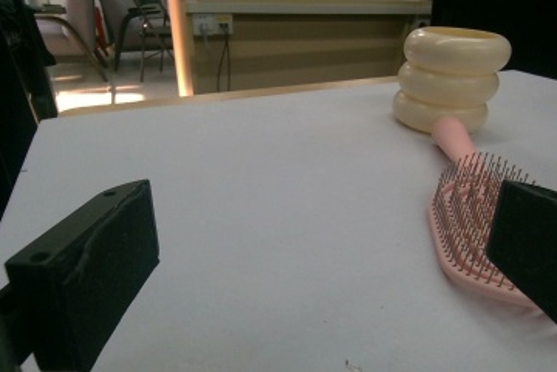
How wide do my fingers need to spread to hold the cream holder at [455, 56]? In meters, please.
0.097m

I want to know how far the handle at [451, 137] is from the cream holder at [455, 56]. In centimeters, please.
8.0cm

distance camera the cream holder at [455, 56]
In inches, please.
12.6in

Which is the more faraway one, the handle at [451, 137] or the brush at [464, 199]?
the handle

